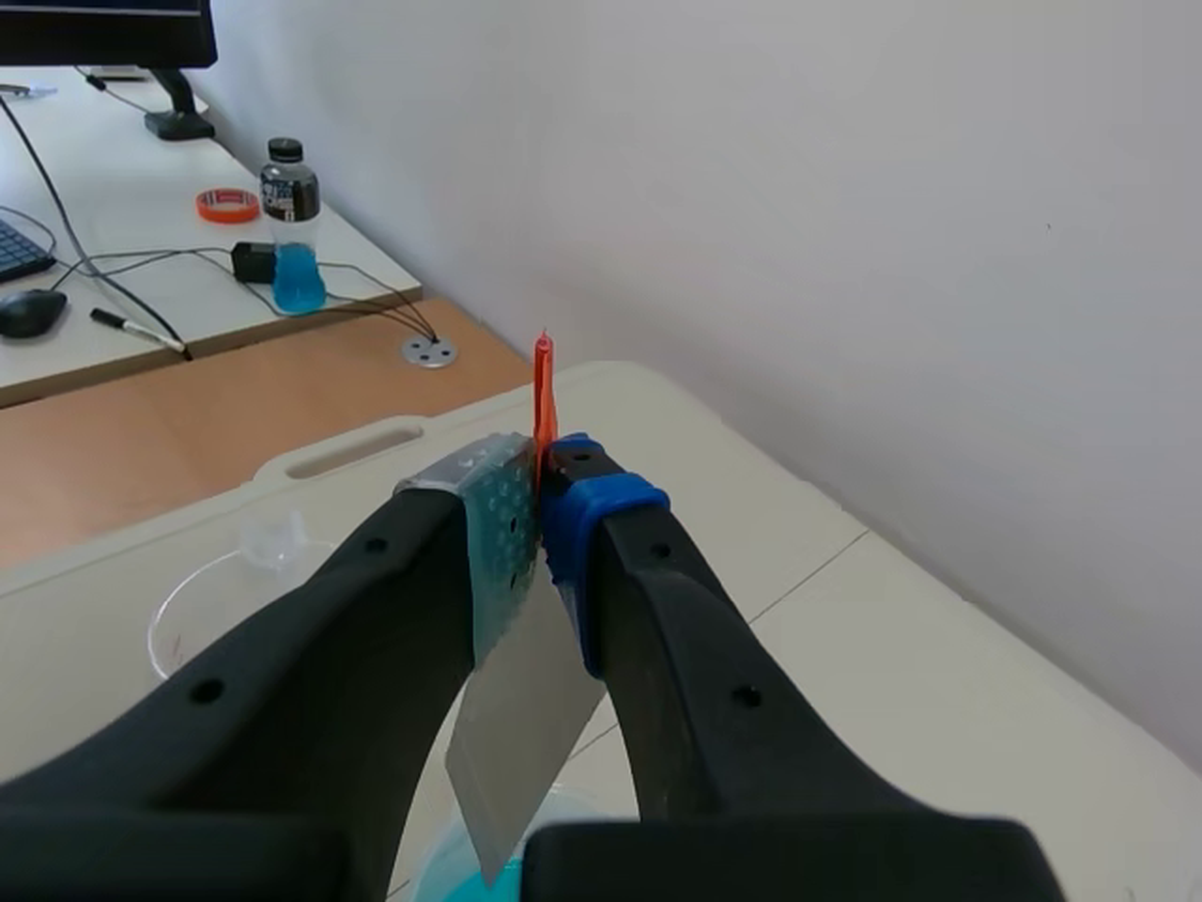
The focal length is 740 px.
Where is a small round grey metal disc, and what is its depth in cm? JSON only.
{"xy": [423, 352], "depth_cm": 101.3}
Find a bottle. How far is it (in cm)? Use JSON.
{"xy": [290, 186], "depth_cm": 90.0}
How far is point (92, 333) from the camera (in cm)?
89.5
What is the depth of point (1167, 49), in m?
0.45
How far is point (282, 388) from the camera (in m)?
0.90
